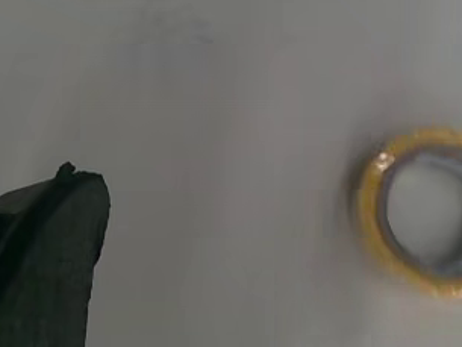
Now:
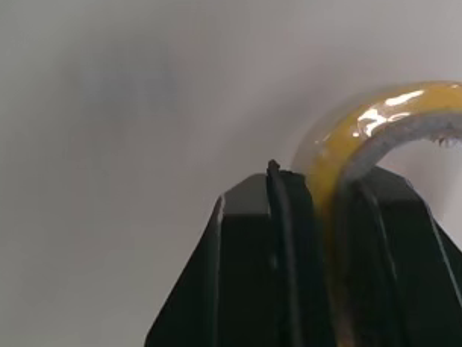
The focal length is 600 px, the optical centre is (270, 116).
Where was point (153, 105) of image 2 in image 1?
[209, 76]
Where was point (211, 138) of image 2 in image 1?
[253, 86]
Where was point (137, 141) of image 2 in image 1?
[205, 102]
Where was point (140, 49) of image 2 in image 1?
[191, 44]
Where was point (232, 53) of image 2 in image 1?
[251, 30]
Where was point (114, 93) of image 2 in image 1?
[181, 76]
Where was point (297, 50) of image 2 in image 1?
[293, 16]
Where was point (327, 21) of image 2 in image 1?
out of view
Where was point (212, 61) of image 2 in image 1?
[240, 38]
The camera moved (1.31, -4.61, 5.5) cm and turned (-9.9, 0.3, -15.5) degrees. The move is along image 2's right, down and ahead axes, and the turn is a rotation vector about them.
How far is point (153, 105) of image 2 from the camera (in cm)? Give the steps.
Same point in image 1: (209, 76)
Lens distortion: small
With the camera's turn undone = (209, 76) rotated by (9.9, -0.3, 15.5) degrees = (232, -45)
Parallax in y = -45 - 105 = -150 px
Pixels from centre = -45 - 116 = -161 px
Depth = (focal length · move down - pixels from centre · move ahead) / parallax = (600 · (-4.61) - (-161) · 5.5) / (-150) = (-2766 - (-885.5)) / (-150) = -1880.5 / (-150) = 12.5 cm
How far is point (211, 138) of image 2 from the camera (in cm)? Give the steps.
Same point in image 1: (253, 86)
Lens distortion: small
With the camera's turn undone = (253, 86) rotated by (9.9, -0.3, 15.5) degrees = (272, -23)
Parallax in y = -23 - 138 = -161 px
Pixels from centre = -23 - 116 = -139 px
Depth = (focal length · move down - pixels from centre · move ahead) / parallax = (600 · (-4.61) - (-139) · 5.5) / (-161) = (-2766 - (-764.5)) / (-161) = -2001.5 / (-161) = 12.4 cm
